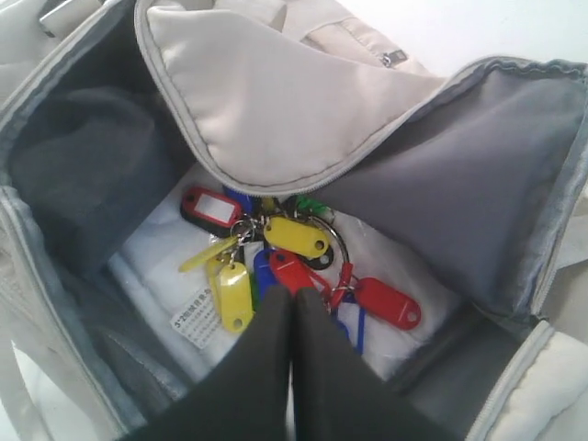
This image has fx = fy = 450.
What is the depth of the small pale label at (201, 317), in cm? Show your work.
Actual span ≈ 2.7 cm
Edge pixels: (187, 304), (215, 331)
Apparent span = √((215 - 187)² + (331 - 304)²) = 39 px
Depth = focal length × actual span / apparent span = 450 × 2.7 / 39 = 31.2 cm
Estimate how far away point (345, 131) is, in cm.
26.2
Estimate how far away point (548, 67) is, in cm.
28.3
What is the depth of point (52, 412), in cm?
35.9
